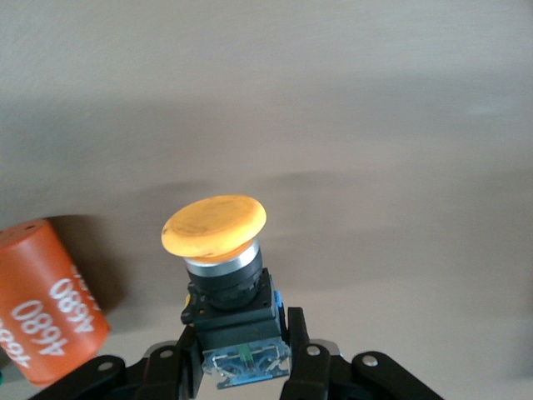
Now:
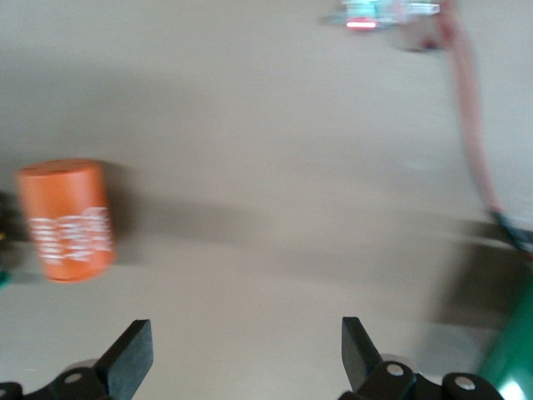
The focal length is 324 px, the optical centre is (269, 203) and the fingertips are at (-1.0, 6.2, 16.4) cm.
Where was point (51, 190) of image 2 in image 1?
out of view
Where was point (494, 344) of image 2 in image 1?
out of view
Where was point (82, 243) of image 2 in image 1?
[51, 334]
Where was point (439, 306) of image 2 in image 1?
out of view
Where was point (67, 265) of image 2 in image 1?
[44, 363]
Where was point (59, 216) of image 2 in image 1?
[11, 308]
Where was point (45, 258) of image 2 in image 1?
[14, 362]
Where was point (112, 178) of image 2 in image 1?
[77, 235]
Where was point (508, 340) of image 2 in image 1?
out of view
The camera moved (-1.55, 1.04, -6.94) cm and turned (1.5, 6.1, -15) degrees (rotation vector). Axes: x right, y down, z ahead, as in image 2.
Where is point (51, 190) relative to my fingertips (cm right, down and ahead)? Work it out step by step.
In image 1: out of view, so can't triangulate
Depth by eye: about 20.6 cm
Right of the camera: about -14.0 cm
Down from the camera: about -0.9 cm
From the fingertips = (right, down, depth) - fingertips = (-14.0, -0.9, 20.6) - (-1.0, 6.2, 16.4) = (-13.0, -7.1, 4.2) cm
Between the fingers? no
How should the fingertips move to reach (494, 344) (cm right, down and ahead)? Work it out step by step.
In image 1: out of view, so can't triangulate
Depth by eye: about 27.5 cm
Right of the camera: about 19.4 cm
Down from the camera: about 12.1 cm
From the fingertips = (right, down, depth) - fingertips = (19.4, 12.1, 27.5) - (-1.0, 6.2, 16.4) = (20.4, 5.9, 11.1) cm
Between the fingers? no
